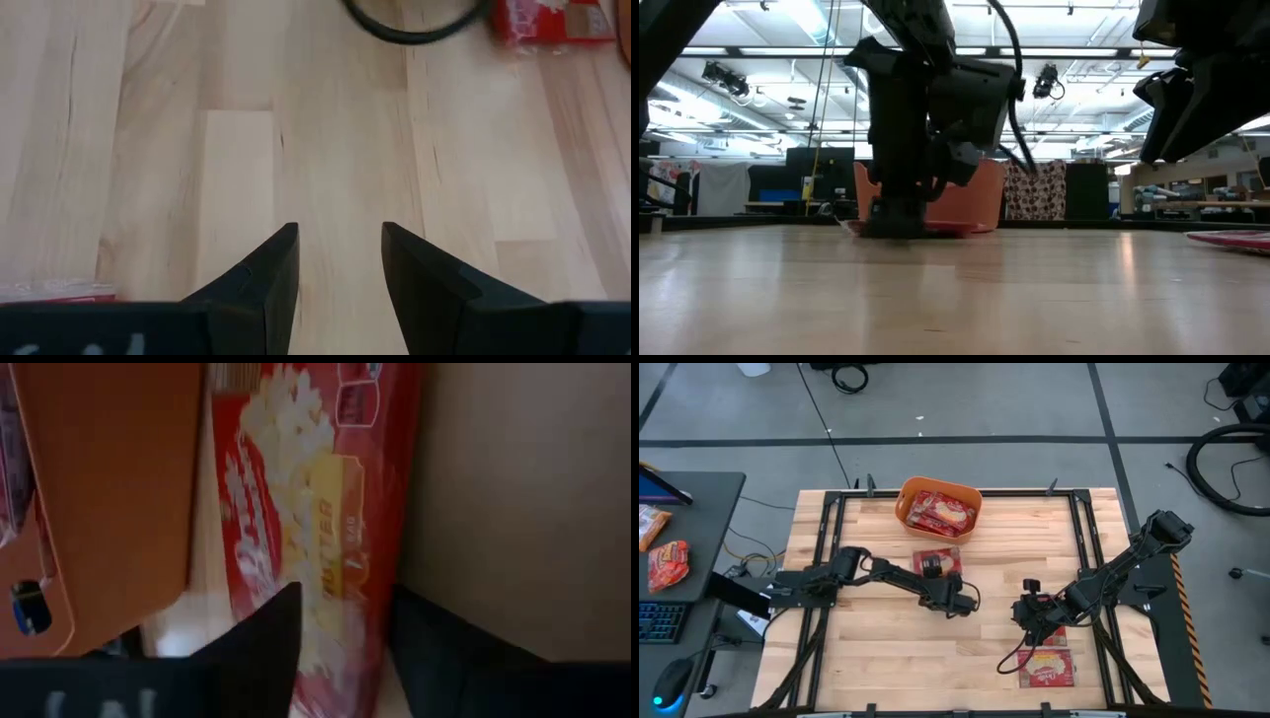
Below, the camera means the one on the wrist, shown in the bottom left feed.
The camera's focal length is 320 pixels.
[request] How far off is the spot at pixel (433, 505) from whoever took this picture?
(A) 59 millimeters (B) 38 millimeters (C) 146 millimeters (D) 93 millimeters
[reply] D
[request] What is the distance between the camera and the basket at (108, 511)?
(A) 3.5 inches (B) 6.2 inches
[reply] B
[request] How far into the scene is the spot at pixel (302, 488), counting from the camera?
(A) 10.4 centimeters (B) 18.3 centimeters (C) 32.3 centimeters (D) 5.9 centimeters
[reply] A
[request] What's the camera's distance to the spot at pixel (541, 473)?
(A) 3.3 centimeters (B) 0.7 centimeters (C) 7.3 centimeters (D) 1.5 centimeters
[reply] C
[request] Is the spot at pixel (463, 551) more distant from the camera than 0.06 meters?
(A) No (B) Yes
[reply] B
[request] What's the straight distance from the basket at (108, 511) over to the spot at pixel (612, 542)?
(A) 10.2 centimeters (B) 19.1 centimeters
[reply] B
